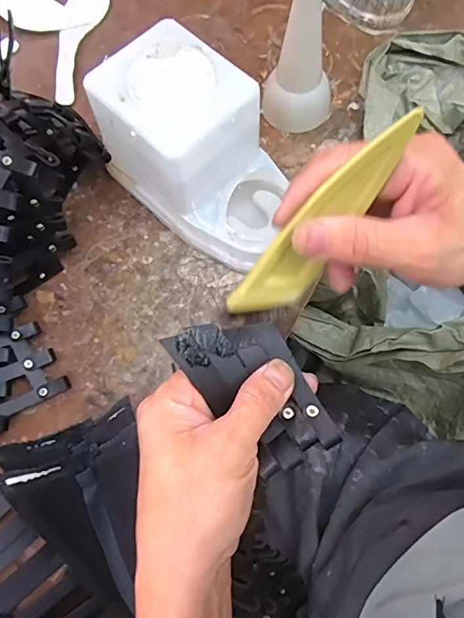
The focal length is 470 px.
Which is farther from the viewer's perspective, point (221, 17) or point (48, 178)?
point (221, 17)

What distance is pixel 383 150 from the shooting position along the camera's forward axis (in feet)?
0.659

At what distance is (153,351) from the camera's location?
1.361 ft

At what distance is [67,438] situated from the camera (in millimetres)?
361

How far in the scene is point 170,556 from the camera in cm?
20.5

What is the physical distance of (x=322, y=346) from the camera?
2.214 ft

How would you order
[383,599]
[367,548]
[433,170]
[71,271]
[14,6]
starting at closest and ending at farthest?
[433,170]
[383,599]
[367,548]
[71,271]
[14,6]

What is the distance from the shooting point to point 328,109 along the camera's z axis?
1.611ft

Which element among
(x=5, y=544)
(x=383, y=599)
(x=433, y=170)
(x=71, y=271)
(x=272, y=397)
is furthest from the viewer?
(x=71, y=271)

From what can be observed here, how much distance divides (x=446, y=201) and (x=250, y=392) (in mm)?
128

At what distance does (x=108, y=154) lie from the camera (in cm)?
43.5

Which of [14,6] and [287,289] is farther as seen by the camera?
[14,6]

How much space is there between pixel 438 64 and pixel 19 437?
1.814ft

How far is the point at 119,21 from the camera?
545 mm

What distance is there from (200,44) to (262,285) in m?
0.238

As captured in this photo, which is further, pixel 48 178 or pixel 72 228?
pixel 72 228

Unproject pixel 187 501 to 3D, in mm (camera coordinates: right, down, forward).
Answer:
(-20, 85, 208)

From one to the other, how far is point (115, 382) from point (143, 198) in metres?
0.180

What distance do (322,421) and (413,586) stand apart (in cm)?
15.5

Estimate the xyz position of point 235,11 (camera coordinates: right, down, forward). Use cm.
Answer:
(0.4, -34.5, 54.4)

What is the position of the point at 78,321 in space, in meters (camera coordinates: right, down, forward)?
(-0.138, 0.011, 0.424)

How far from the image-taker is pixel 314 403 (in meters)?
0.254
